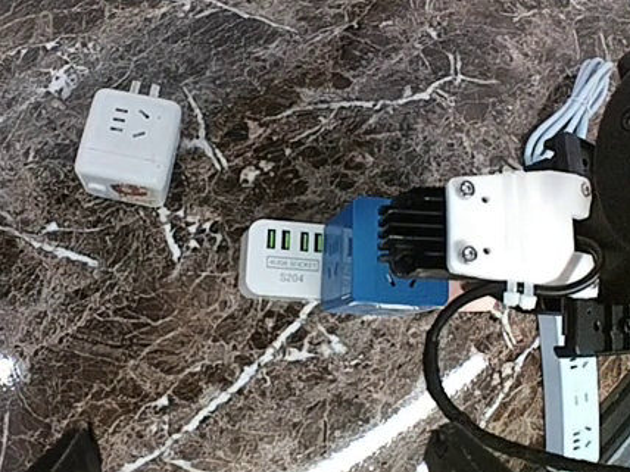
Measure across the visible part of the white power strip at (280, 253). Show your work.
Physical size ≈ 5.0 cm
Opposite edges: (279, 299), (282, 221)
Apparent size = √((282 - 279)² + (299 - 221)²) = 78 px
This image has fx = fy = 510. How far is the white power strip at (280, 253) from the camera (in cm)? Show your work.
Depth = focal length · physical size / apparent size = 510 · 5.0 / 78 = 32.7 cm
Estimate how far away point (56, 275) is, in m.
0.32
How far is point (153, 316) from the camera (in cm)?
32.4
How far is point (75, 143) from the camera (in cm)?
34.7
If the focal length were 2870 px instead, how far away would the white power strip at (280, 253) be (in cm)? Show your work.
Depth = focal length · physical size / apparent size = 2870 · 5.0 / 78 = 184.0 cm
